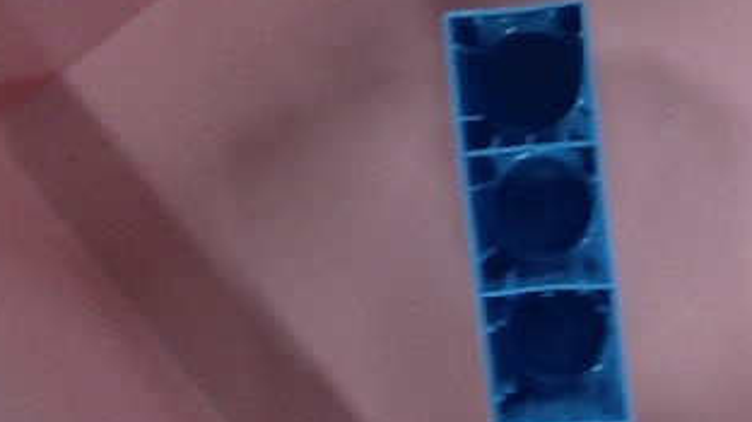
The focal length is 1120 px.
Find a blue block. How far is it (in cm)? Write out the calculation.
Location: (521, 83)
Edge pixels: (469, 226), (605, 211)
Size in pixels = √((605 - 469)² + (226 - 211)²) = 137 px
Actual size ≈ 3.4 cm
Depth = focal length · actual size / size in pixels = 1120 · 3.4 / 137 = 27.8 cm
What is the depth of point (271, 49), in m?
0.306
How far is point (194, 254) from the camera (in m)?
0.309
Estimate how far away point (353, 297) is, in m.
0.310
